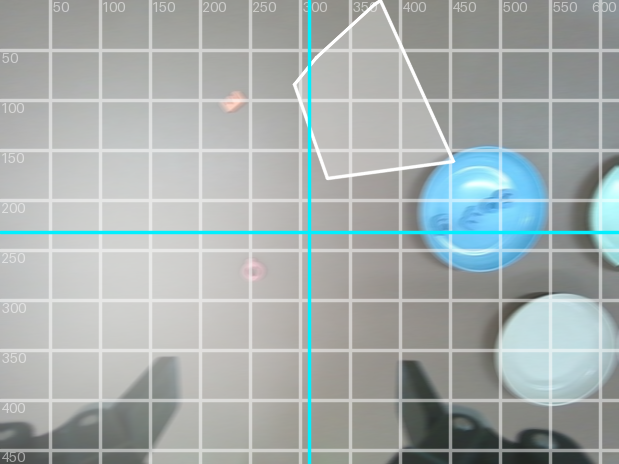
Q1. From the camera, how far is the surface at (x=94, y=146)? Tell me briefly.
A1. Estimated at 60.4 cm.

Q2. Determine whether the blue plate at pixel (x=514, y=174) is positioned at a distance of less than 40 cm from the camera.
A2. nope

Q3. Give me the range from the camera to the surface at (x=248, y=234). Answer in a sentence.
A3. The camera is 61.9 cm from the surface at (x=248, y=234).

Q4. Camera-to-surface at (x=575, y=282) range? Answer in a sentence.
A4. The surface at (x=575, y=282) sits about 62.3 cm away.

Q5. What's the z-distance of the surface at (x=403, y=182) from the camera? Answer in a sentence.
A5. The depth is 60.4 cm.

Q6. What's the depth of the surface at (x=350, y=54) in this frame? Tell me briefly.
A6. Depth: 57.9 cm.

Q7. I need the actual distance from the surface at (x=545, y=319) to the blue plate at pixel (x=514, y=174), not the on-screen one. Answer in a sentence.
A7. That's roughly 25.2 cm.

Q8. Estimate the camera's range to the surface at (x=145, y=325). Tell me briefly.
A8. Roughly 64.2 cm.

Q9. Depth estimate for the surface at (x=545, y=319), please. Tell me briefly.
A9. Close to 62.6 cm.

